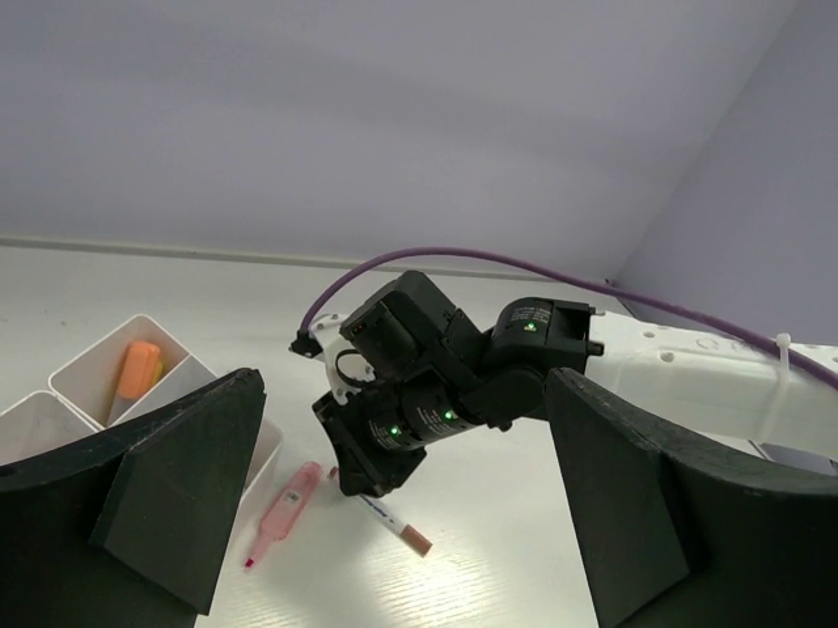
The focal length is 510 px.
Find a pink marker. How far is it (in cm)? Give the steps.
Position in the image: (278, 522)
Opposite edges: (248, 567), (317, 463)
Size in pixels = √((317 − 248)² + (567 − 463)²) = 125 px
Physical size ≈ 11.2 cm
Distance from the camera = focal length × physical size ÷ size in pixels = 510 × 11.2 ÷ 125 = 45.7 cm
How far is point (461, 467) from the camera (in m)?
0.567
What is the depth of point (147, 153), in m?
0.625
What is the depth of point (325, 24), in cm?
59.8
